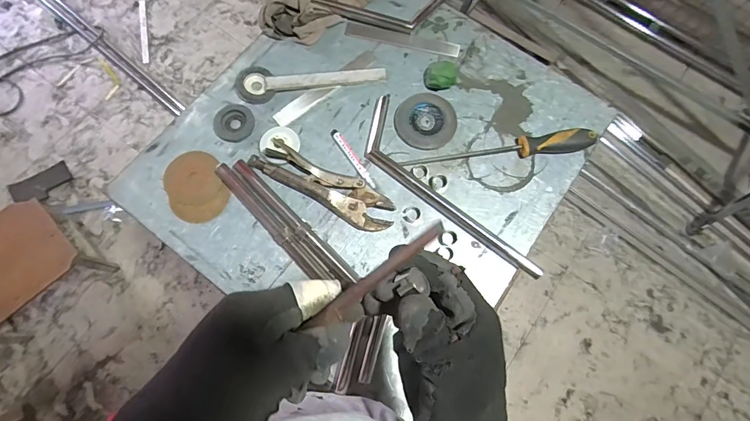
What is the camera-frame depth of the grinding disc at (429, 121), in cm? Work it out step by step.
Edges: (393, 121), (457, 121)
Physical size across the view ≈ 10.0 cm
Size in pixels = 457 - 393 = 64 px
Focal length ≈ 400 px
Depth = focal length · physical size / size in pixels = 400 · 10.0 / 64 = 62.5 cm
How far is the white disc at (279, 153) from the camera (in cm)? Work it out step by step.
Edges: (259, 144), (300, 144)
Physical size across the view ≈ 6.3 cm
Size in pixels = 300 - 259 = 41 px
Depth = focal length · physical size / size in pixels = 400 · 6.3 / 41 = 61.5 cm
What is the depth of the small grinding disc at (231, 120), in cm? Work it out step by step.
Edges: (213, 123), (255, 123)
Physical size across the view ≈ 6.4 cm
Size in pixels = 255 - 213 = 42 px
Depth = focal length · physical size / size in pixels = 400 · 6.4 / 42 = 61.0 cm
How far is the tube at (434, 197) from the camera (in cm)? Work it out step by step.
Edges: (379, 97), (538, 278)
Physical size across the view ≈ 35.3 cm
Size in pixels = √((538 - 379)² + (278 - 97)²) = 241 px
Depth = focal length · physical size / size in pixels = 400 · 35.3 / 241 = 58.6 cm
